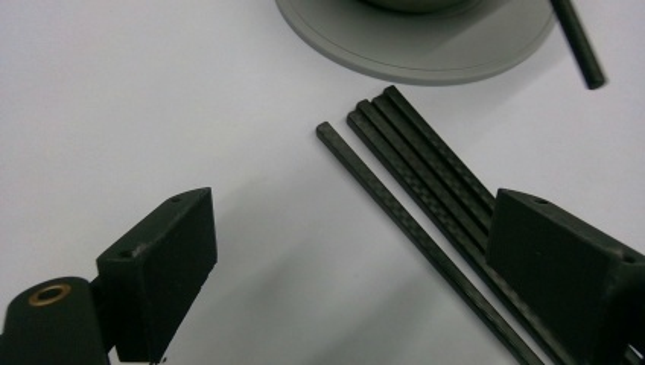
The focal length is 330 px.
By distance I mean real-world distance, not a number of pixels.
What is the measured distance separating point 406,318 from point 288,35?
142 mm

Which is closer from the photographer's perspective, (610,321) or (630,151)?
(610,321)

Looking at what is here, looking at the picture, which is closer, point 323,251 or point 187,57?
point 323,251

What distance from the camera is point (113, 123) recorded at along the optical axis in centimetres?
14.7

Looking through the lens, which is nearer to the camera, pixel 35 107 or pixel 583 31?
pixel 583 31

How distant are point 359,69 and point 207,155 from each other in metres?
0.081

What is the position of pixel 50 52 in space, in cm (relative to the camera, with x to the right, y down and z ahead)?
(-13.5, -6.5, 16.4)

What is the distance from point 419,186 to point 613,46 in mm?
136

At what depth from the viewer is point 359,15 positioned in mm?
167

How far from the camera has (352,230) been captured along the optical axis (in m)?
0.128

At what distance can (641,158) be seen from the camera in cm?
14.1

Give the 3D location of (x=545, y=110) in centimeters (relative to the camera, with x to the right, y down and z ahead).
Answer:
(10.4, -3.3, 15.2)

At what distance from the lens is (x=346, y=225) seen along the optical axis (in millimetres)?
129

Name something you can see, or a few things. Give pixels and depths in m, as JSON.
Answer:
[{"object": "grey plate", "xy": [426, 49], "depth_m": 0.160}, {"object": "chopsticks", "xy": [426, 178], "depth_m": 0.133}]

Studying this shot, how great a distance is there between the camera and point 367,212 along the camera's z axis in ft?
0.429

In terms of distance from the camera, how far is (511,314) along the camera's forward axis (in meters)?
0.116

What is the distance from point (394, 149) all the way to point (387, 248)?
4.1cm

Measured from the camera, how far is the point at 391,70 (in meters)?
0.155
